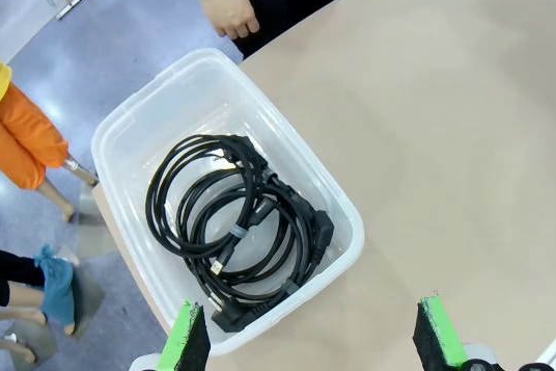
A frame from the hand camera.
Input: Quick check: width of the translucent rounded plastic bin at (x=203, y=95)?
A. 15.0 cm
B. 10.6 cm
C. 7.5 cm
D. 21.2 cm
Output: D
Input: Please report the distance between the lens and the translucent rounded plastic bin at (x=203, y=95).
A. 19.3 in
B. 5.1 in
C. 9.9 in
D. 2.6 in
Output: A
